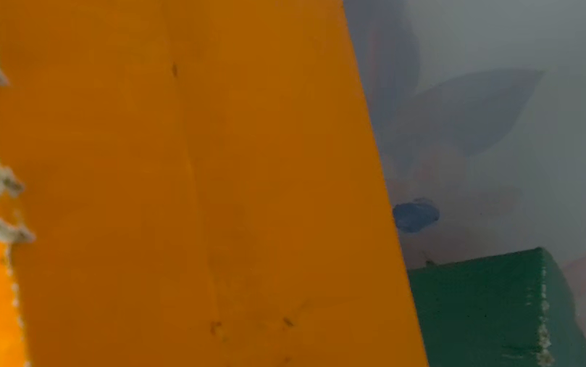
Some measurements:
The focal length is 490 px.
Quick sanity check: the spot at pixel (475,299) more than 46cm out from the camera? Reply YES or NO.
NO
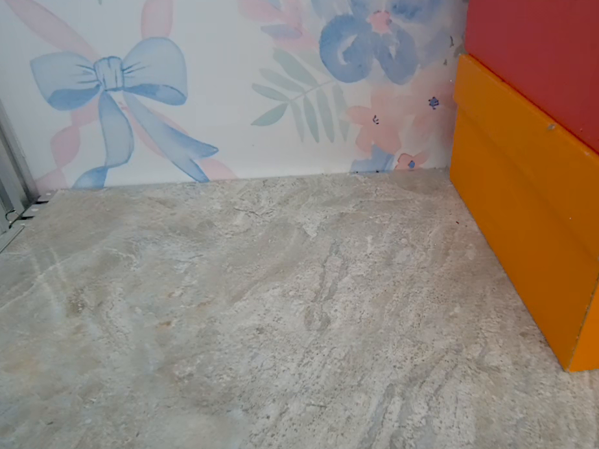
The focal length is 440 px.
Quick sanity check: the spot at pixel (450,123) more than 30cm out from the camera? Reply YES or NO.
YES
